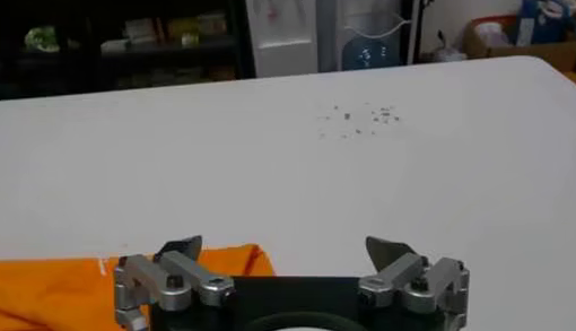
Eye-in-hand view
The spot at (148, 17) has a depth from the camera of 184.4 cm.
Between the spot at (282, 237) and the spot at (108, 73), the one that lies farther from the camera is the spot at (108, 73).
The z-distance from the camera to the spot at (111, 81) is 197.5 cm.
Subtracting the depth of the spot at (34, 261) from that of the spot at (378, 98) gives 20.2 cm.
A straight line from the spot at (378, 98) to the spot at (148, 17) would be 167.0 cm long.
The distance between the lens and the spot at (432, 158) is 45.7 cm.
